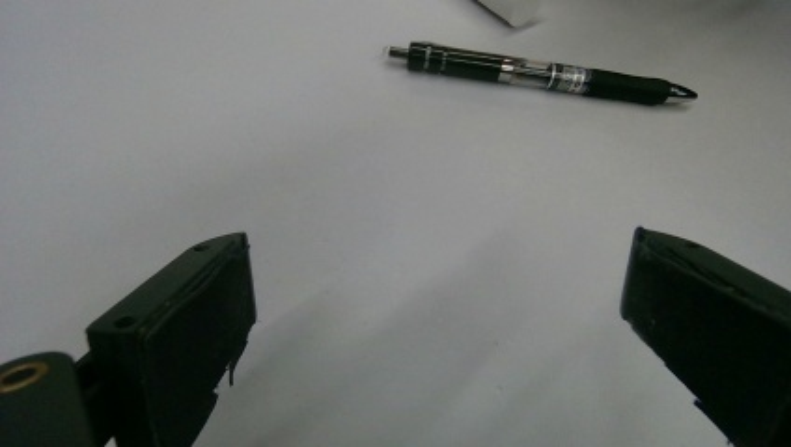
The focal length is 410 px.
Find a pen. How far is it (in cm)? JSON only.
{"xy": [431, 58], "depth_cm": 18.6}
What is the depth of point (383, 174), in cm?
15.6
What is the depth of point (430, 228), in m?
0.14
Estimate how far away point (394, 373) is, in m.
0.12
